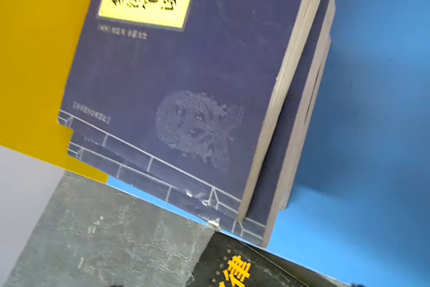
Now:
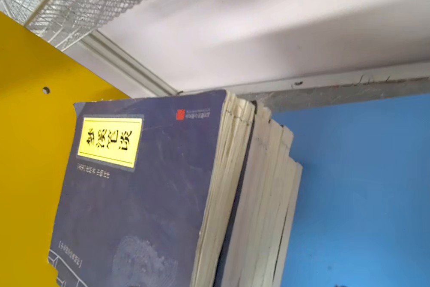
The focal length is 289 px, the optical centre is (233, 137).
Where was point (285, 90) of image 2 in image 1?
hidden
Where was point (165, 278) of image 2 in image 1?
[228, 120]
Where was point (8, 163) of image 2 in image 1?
[23, 4]
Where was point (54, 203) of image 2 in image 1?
[66, 65]
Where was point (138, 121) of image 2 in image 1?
out of view
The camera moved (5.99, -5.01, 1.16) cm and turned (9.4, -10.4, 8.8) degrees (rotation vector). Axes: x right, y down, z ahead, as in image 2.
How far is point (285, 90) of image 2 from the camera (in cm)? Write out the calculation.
Match in image 1: hidden, so can't triangulate
Depth by eye: about 46.3 cm
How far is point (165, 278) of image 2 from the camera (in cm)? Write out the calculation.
Match in image 1: (228, 120)
Lens distortion: small, but non-square pixels can throw off triangulation
Depth by eye: about 14.3 cm
